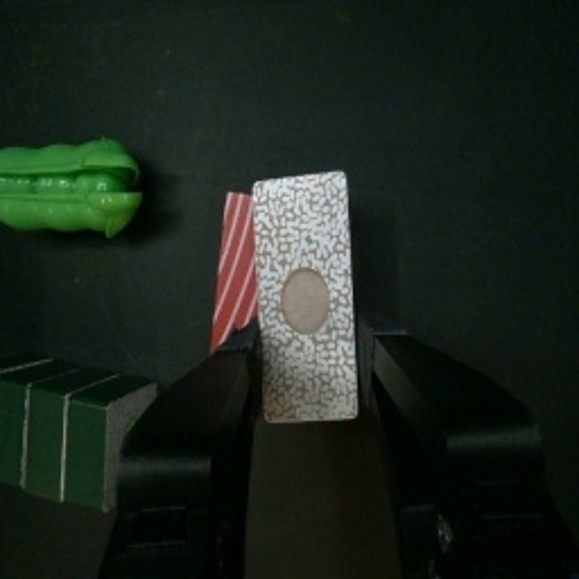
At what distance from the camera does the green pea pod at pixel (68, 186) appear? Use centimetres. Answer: 17.3cm
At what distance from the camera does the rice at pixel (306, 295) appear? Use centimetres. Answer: 12.9cm
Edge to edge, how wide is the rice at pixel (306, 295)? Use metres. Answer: 0.034m
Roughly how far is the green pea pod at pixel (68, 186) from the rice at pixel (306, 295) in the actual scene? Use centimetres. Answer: 12.9cm
